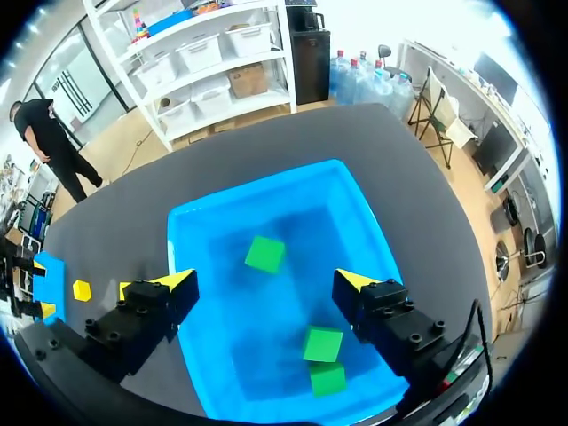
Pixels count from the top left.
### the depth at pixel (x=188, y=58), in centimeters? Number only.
81.4

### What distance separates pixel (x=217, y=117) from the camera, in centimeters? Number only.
127.5

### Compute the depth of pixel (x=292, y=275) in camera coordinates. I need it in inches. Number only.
7.2

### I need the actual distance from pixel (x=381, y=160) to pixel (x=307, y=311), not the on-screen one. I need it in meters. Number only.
0.227

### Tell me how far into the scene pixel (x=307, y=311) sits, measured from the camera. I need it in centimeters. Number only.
16.4

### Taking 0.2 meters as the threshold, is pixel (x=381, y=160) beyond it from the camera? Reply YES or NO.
YES.

